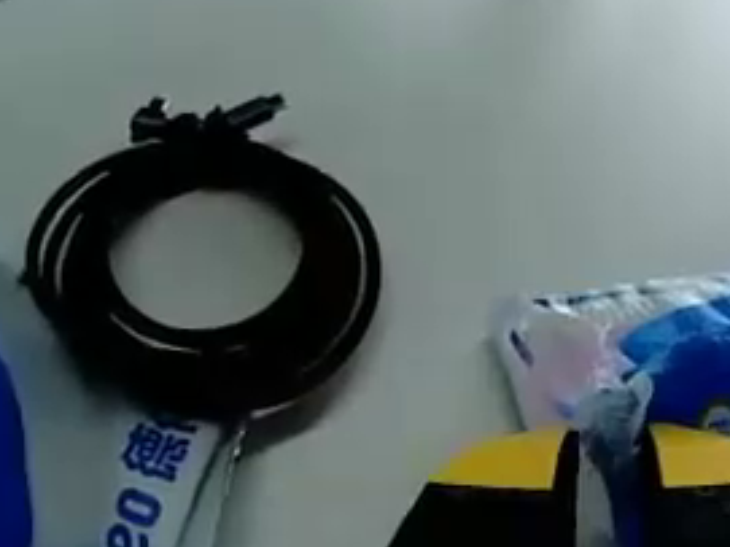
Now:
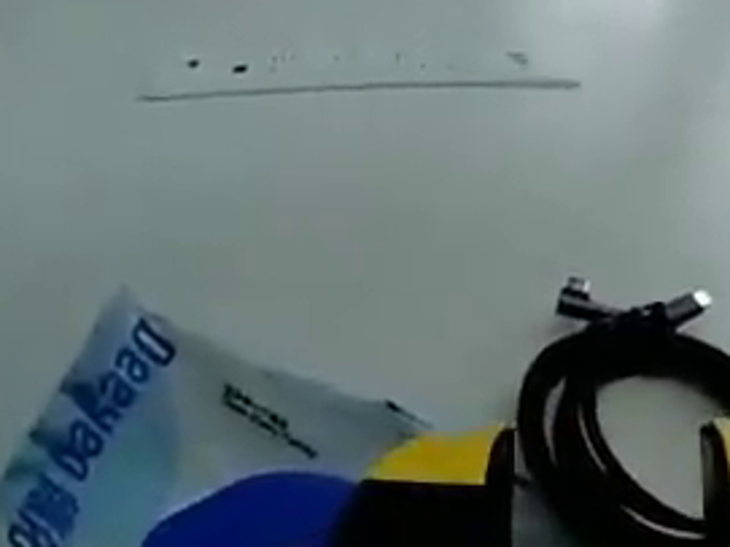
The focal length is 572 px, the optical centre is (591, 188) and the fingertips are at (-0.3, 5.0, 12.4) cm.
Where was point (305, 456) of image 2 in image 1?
out of view
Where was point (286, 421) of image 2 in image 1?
out of view
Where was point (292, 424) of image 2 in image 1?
out of view
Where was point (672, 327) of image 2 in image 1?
[239, 134]
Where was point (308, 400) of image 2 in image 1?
out of view
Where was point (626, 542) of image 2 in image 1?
[107, 348]
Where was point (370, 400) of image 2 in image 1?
out of view
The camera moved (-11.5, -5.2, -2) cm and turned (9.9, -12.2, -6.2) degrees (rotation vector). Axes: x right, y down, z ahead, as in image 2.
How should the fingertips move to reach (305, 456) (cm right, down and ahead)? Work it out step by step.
In image 1: out of view, so can't triangulate
Depth by eye ≈ 13.2 cm
Right of the camera ≈ -8.0 cm
Down from the camera ≈ 7.5 cm
From the fingertips = (right, down, depth) - fingertips = (-8.0, 7.5, 13.2) - (-0.3, 5.0, 12.4) = (-7.7, 2.5, 0.8) cm
Between the fingers? no
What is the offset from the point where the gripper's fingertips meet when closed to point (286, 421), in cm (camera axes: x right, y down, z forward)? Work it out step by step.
In image 1: out of view, so can't triangulate
Depth by eye ≈ 13.6 cm
Right of the camera ≈ -8.7 cm
Down from the camera ≈ 6.6 cm
From the fingertips = (right, down, depth) - fingertips = (-8.7, 6.6, 13.6) - (-0.3, 5.0, 12.4) = (-8.4, 1.6, 1.2) cm
Between the fingers? no
